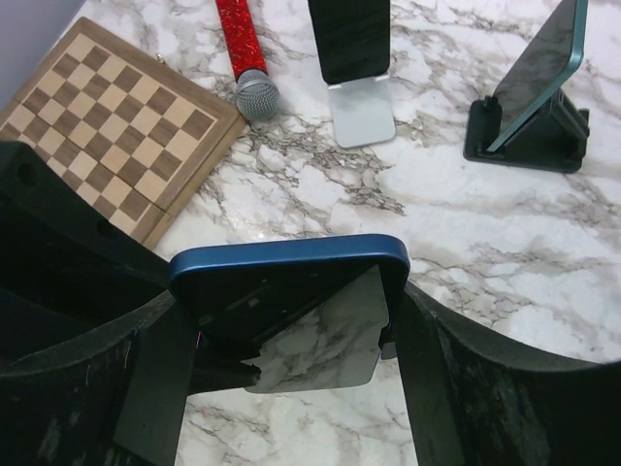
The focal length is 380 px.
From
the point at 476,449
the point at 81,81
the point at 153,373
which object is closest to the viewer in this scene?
the point at 476,449

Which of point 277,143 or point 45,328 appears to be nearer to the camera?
point 45,328

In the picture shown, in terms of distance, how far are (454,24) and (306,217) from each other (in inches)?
11.48

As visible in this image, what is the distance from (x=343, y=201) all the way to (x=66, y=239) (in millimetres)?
312

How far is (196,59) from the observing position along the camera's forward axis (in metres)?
0.496

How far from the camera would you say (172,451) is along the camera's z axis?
0.372 feet

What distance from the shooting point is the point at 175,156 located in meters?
0.439

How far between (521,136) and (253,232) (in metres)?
0.303

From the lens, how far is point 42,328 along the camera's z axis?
0.382 ft

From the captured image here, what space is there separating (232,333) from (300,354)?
38 millimetres

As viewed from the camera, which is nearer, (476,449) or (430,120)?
(476,449)

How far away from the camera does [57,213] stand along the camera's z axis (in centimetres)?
13.5

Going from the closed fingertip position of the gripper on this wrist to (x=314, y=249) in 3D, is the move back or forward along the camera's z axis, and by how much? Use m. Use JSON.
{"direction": "back", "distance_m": 0.044}

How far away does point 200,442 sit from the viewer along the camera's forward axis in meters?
0.389

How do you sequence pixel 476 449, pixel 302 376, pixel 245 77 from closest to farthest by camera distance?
pixel 476 449 < pixel 302 376 < pixel 245 77

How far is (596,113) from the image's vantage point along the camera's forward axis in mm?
399

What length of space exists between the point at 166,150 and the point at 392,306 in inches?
15.23

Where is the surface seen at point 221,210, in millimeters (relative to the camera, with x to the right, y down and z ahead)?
(-106, -29, 442)

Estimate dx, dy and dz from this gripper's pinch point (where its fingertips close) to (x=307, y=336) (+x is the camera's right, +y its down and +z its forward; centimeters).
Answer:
(0.4, 2.0, 0.1)

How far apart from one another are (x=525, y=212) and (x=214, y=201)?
0.338 metres

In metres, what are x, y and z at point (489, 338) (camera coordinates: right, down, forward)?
(0.039, 0.023, 0.085)

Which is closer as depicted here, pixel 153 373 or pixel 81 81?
pixel 153 373

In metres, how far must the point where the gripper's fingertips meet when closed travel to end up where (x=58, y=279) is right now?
0.098

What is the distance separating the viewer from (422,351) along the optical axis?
10.2cm

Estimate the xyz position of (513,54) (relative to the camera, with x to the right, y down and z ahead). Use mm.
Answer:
(228, -205, 428)

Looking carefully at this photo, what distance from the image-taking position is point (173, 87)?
461mm

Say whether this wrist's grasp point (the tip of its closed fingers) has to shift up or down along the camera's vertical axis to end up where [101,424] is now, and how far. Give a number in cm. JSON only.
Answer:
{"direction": "down", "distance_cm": 1.9}
